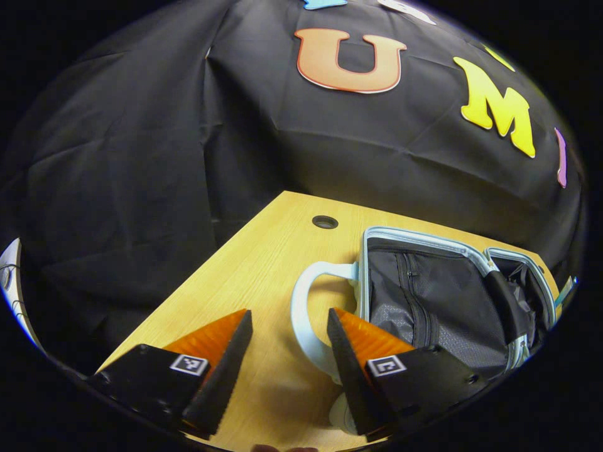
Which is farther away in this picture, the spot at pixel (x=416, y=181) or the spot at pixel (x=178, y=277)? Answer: The spot at pixel (x=178, y=277).
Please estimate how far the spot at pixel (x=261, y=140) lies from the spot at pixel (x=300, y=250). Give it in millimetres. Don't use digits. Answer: Three hundred fifty-two millimetres.
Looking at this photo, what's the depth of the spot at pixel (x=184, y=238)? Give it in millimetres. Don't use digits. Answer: Five hundred twenty millimetres.
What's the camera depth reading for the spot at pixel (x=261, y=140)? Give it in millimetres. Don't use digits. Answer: Four hundred seventy-nine millimetres.
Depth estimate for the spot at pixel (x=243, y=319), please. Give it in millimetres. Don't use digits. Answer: One hundred twenty-three millimetres.
